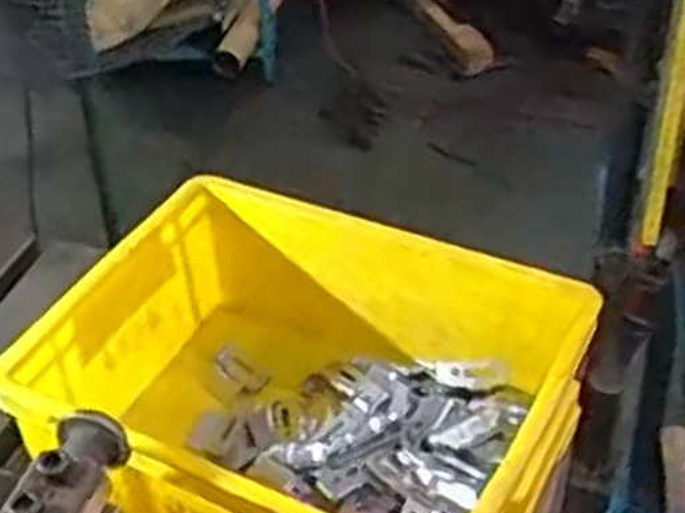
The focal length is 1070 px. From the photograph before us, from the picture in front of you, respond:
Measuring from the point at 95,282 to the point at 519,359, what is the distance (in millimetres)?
325

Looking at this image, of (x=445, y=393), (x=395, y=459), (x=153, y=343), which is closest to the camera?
(x=395, y=459)

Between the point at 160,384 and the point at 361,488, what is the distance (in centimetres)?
26.0

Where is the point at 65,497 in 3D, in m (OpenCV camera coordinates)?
(-0.150, 0.131, 0.579)

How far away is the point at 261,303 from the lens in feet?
2.98

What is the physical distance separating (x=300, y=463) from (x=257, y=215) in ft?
0.71

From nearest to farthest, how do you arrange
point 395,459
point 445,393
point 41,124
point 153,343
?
point 395,459
point 445,393
point 153,343
point 41,124

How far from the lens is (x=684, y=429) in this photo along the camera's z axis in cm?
123.1

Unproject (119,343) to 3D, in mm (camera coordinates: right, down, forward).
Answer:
(-170, 66, 811)

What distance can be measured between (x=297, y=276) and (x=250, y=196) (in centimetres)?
7.6

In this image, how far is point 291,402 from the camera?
32.84 inches

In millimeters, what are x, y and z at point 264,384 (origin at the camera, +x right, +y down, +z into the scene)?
(-64, 103, 868)

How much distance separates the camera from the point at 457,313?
2.705ft

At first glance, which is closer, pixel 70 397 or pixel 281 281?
pixel 70 397

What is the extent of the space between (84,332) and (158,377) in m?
0.13

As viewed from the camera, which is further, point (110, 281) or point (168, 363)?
point (168, 363)

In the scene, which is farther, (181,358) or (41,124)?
(41,124)

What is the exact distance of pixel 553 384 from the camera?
69.4 centimetres

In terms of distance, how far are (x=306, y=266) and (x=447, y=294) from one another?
0.401 ft

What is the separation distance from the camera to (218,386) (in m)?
0.86

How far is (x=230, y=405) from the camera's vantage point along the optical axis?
85.9 centimetres

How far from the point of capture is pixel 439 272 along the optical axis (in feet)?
2.65

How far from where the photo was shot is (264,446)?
0.79 m
